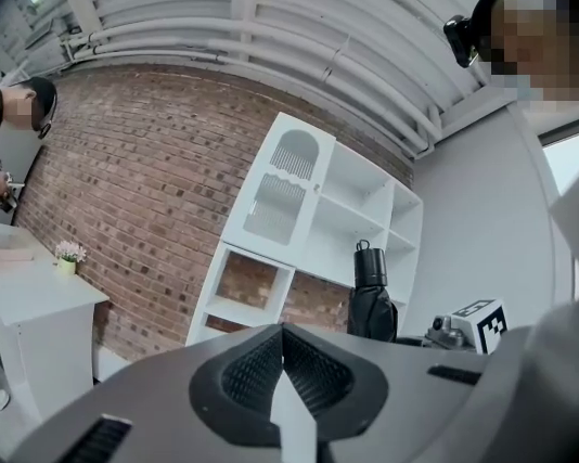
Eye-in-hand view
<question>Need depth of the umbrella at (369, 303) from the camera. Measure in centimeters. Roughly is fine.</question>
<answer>17</answer>
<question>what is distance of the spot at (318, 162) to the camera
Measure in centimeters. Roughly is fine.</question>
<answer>68</answer>
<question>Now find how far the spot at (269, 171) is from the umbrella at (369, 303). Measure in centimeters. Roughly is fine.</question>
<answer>57</answer>
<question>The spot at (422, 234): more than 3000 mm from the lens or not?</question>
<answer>no</answer>
